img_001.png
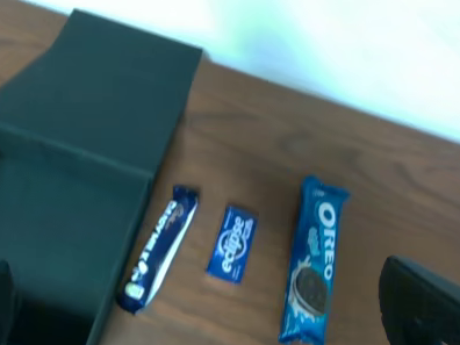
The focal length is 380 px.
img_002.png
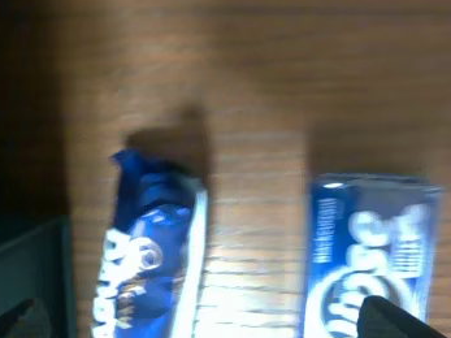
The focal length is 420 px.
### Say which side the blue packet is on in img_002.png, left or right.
left

